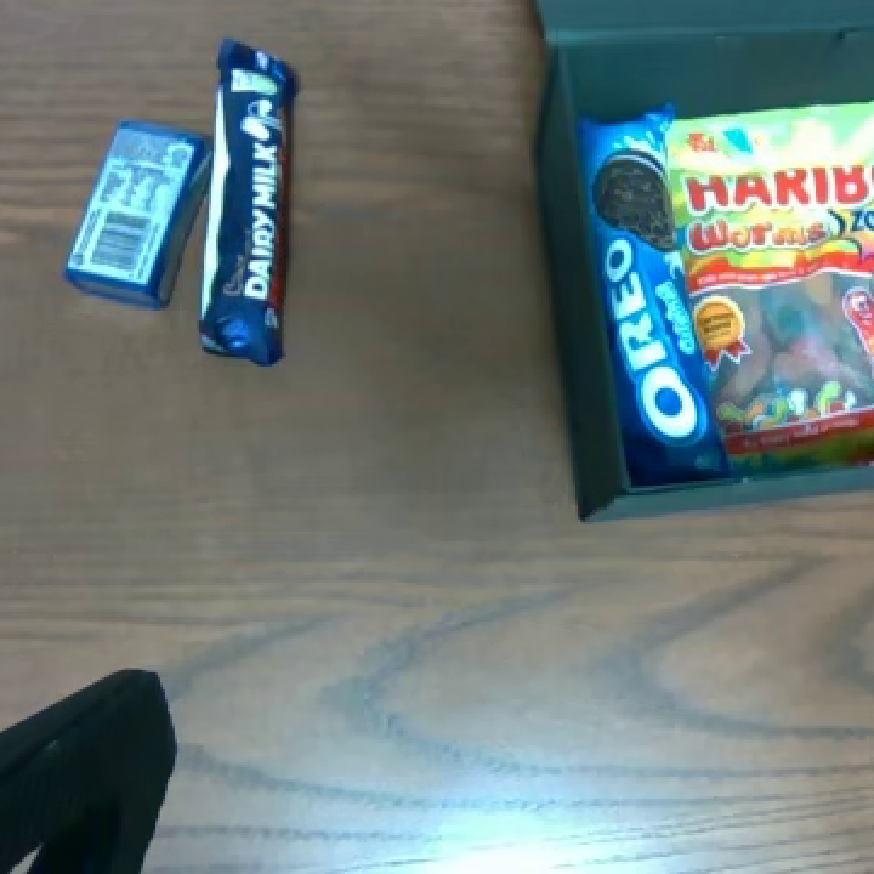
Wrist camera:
Question: The Dairy Milk bar @ <248, 205> sideways from the fingers: how far?
Answer: 11.9 cm left.

Question: What distance is the small blue box @ <139, 217> from the robot's fingertips?
Answer: 32.0 cm.

Question: how much up/down does the arm need to go, in the end effector's frame, to face the Dairy Milk bar @ <248, 205> straight on
Answer: 1.4 cm up.

Question: How far forward until the jaws are level with the Dairy Milk bar @ <248, 205>?
Answer: 27.7 cm.

